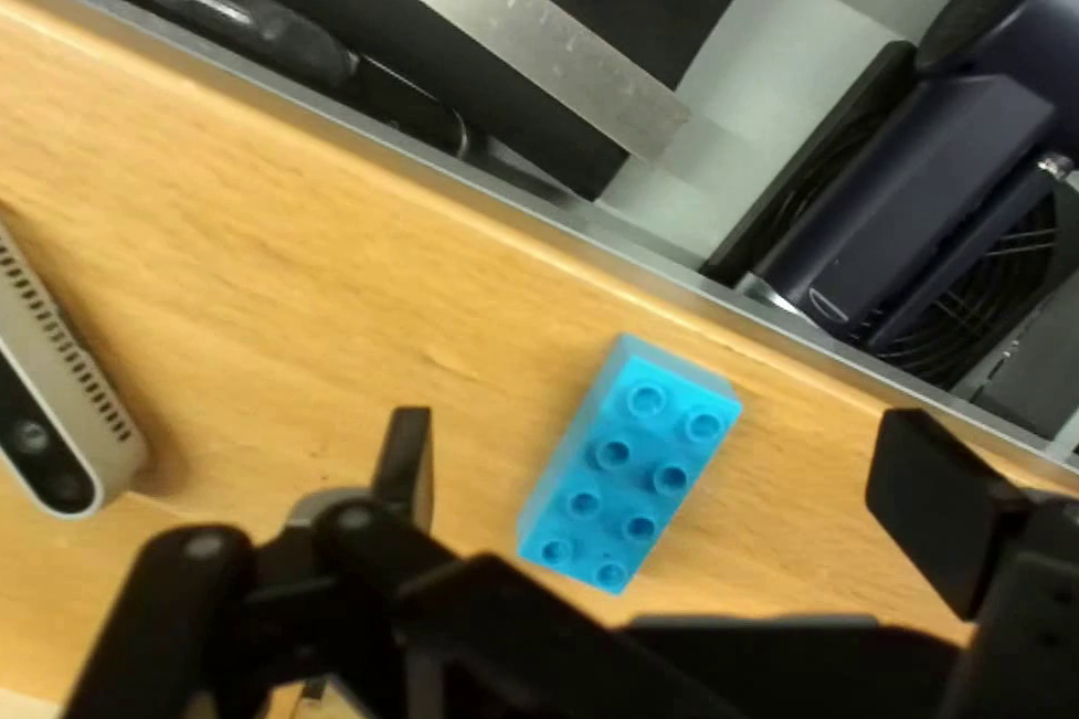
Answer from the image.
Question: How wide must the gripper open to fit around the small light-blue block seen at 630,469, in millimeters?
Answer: 38 millimeters.

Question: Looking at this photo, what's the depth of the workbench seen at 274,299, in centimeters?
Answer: 22.7 centimeters.

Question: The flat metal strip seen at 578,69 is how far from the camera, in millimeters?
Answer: 310 millimeters.

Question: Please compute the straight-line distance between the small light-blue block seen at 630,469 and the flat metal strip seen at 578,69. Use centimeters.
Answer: 16.9 centimeters.

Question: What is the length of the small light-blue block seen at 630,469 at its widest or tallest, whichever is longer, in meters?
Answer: 0.073 meters.

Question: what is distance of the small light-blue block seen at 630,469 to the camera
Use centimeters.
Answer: 22.5 centimeters.

